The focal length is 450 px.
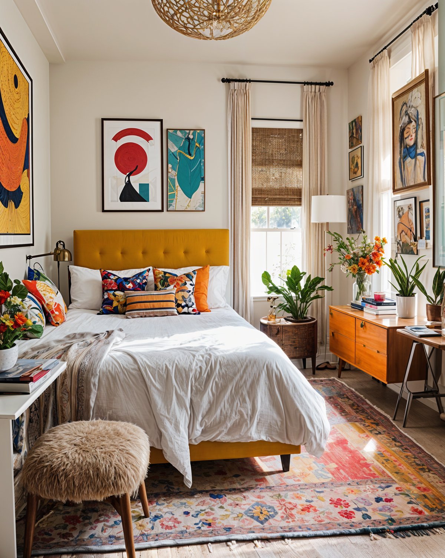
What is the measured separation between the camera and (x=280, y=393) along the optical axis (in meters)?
2.27

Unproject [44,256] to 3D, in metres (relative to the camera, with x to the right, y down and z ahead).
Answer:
(-1.53, -0.20, 3.82)

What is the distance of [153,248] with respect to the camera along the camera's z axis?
4.40 metres

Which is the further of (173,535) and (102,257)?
(102,257)

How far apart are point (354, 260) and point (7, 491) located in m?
3.04

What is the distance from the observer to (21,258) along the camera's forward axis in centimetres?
343

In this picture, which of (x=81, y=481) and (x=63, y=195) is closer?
(x=81, y=481)

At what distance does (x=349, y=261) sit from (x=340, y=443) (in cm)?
164

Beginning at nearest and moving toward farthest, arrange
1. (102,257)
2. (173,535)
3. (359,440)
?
(173,535), (359,440), (102,257)

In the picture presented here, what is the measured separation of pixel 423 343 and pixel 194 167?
282 centimetres

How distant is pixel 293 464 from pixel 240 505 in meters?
0.52

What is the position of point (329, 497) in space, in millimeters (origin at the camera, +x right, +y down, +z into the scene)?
(523, 1066, 2178)

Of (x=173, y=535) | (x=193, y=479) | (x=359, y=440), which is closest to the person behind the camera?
(x=173, y=535)

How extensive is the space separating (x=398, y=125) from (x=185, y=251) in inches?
87.1

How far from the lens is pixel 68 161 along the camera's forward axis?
439 cm

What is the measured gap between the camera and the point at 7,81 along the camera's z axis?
2.99 meters

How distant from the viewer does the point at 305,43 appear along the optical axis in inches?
161

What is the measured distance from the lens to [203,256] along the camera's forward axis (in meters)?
4.47

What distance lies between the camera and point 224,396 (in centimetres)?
222

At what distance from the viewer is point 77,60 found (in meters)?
4.35

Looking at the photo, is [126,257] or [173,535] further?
[126,257]

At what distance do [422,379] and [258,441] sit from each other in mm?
1524

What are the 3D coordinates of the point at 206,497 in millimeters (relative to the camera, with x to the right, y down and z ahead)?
(-77, 1071, 2186)
